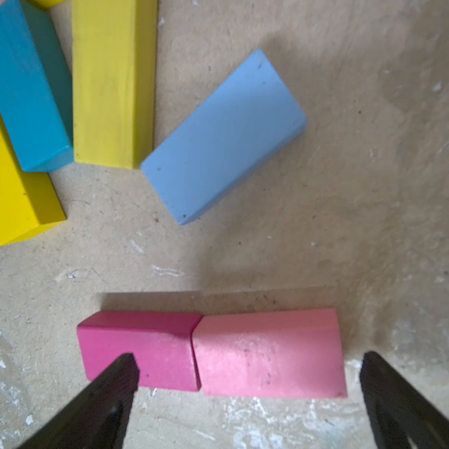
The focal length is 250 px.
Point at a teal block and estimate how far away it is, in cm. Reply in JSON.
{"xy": [23, 85], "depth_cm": 10.7}
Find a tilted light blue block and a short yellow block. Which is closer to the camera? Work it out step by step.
Tilted light blue block: at (222, 136), depth ≈ 9.3 cm
Short yellow block: at (0, 171), depth ≈ 11.6 cm
Compare the depths: 9.3 < 11.6
Answer: tilted light blue block
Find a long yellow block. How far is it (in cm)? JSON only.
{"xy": [113, 82], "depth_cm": 9.9}
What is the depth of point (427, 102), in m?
0.089
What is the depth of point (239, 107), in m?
0.089
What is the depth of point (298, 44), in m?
0.095
